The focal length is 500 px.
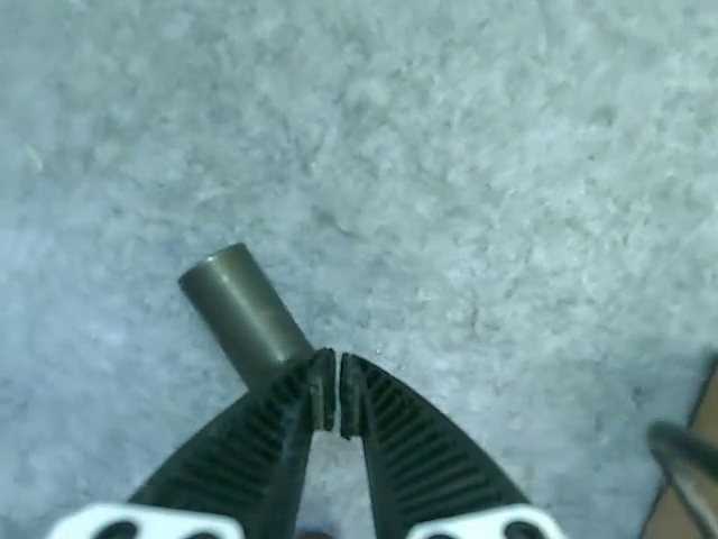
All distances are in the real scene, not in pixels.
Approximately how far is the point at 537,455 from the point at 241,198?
4.02 inches

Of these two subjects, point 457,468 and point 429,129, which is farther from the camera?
point 429,129

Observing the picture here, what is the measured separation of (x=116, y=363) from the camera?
0.427 ft

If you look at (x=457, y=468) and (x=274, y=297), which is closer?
(x=457, y=468)

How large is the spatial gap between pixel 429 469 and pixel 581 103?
96 mm

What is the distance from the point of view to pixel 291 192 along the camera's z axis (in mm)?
128

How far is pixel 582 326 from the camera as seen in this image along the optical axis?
132 mm

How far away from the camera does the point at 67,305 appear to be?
12.9 centimetres

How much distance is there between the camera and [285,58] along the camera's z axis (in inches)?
4.93

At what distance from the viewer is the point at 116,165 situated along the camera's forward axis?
0.126m

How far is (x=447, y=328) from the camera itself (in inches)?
5.16

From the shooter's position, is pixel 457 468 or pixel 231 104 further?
pixel 231 104

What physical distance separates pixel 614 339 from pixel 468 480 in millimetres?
69

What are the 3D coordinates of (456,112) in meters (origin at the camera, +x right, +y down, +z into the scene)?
(0.021, -0.039, 0.127)

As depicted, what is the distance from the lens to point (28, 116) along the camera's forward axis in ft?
0.410

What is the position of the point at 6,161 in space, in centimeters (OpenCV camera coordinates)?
(-9.1, -2.7, 12.6)

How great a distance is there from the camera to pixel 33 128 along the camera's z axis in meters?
0.125

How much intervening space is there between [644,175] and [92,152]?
13.9 centimetres

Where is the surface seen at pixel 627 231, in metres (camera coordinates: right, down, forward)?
(0.066, -0.010, 0.130)

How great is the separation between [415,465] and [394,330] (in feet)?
0.150

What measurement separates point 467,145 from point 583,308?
0.170ft
